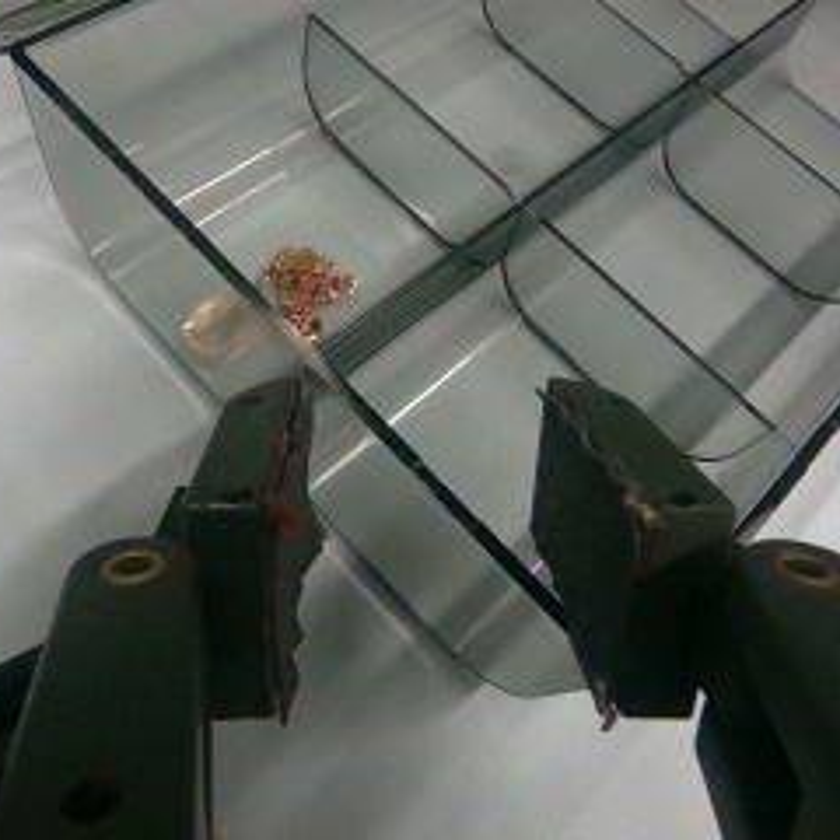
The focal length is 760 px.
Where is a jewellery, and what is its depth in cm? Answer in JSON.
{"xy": [299, 274], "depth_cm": 15.2}
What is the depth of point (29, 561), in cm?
12.6
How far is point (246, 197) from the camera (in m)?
0.161
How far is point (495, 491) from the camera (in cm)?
14.3
